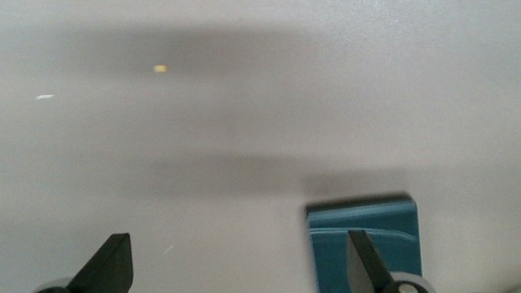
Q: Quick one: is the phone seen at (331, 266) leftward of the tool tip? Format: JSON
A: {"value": false}
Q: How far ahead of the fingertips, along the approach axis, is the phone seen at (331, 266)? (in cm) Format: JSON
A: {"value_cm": 8.8}
